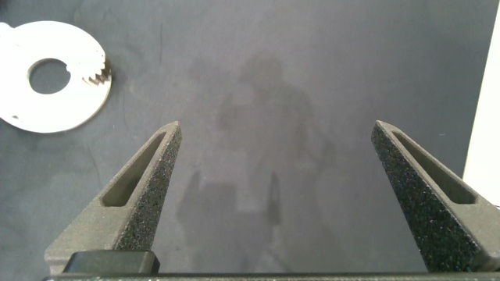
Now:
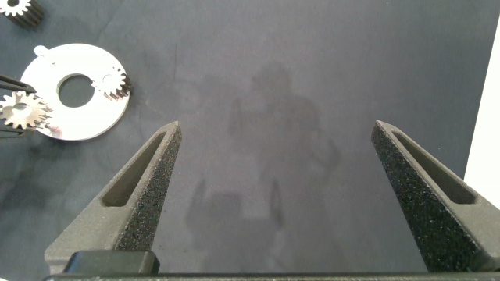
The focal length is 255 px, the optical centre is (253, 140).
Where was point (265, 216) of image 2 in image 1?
[262, 209]
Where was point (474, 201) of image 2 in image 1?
on the gripper
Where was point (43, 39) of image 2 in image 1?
[7, 15]
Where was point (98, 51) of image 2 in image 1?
[74, 30]
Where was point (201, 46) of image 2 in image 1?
[190, 26]
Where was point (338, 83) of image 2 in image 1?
[337, 66]
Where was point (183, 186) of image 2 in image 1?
[173, 180]
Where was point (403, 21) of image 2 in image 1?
[405, 0]
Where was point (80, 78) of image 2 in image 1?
[54, 62]
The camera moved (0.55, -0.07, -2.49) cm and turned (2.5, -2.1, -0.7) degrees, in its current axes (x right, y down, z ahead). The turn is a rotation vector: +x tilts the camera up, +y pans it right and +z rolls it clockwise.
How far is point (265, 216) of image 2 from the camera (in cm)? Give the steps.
Match in image 1: (262, 209)
Lens distortion: small
Without the rotation = (262, 209) rotated by (-2.5, 2.1, 0.7) degrees = (271, 221)
Disparity in x = 271 - 265 = 6 px, too small to triangulate
Depth ≈ 35.2 cm
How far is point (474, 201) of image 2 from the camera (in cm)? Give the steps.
Match in image 1: it moves with the camera, so can't triangulate
Depth ≈ 7.8 cm
